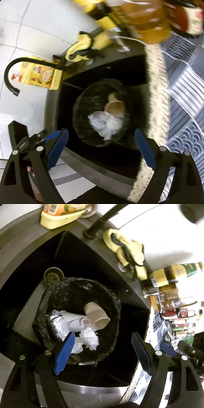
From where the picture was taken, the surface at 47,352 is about 7.3 centimetres away.
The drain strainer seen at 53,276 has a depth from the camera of 32.6 centimetres.
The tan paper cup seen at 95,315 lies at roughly 30.3 centimetres from the camera.
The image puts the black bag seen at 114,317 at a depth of 32.6 centimetres.
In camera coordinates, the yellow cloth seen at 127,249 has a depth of 25.9 centimetres.
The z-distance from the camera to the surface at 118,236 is 24.3 centimetres.
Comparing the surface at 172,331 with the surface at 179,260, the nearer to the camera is the surface at 179,260.
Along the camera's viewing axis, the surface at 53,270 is 30.9 centimetres out.
